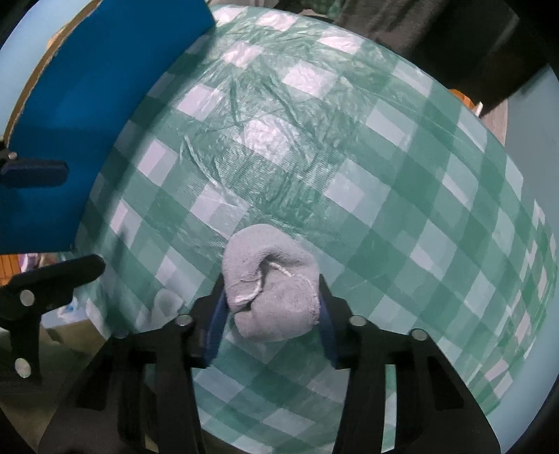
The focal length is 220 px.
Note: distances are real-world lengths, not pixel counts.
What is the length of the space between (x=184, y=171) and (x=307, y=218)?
93 mm

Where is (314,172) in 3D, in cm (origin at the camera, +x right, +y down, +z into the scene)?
(2.8, -3.4, 13.1)

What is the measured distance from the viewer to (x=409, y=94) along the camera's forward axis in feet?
0.395

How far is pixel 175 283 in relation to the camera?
0.471 feet

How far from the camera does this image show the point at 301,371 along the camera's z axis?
0.126m

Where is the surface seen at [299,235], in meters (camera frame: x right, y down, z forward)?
(0.017, 0.006, 0.131)

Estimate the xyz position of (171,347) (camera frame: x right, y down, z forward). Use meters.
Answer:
(-0.035, 0.042, 0.061)

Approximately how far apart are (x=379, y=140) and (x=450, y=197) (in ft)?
0.222

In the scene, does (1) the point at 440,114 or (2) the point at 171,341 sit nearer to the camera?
(2) the point at 171,341

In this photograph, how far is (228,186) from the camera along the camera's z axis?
0.140 metres

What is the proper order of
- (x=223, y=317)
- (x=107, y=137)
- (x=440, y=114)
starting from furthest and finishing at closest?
(x=107, y=137) > (x=440, y=114) > (x=223, y=317)

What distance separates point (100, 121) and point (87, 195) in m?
0.079

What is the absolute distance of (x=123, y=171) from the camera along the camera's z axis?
157 mm

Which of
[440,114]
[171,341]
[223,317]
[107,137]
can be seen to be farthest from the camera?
[107,137]

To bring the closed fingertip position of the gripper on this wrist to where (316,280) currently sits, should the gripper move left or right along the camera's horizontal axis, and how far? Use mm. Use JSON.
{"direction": "right", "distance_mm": 21}

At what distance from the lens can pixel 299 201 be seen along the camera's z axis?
132 millimetres

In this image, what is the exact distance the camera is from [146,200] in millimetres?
150

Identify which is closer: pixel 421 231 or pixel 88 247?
pixel 421 231

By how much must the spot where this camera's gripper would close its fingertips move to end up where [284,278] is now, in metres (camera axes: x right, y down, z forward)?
(0.005, -0.012, -0.029)

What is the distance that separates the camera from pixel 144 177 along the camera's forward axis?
5.98 inches

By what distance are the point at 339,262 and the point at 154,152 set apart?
16.2 centimetres

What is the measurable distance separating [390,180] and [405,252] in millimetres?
48

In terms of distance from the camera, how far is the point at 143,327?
0.148 metres

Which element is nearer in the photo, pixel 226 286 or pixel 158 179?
pixel 226 286

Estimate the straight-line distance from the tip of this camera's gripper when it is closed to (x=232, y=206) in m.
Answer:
0.057

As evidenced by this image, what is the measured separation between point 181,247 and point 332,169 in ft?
0.379

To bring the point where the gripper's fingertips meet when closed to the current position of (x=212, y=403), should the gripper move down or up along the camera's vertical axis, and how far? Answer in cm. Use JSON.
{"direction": "down", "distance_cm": 11.7}
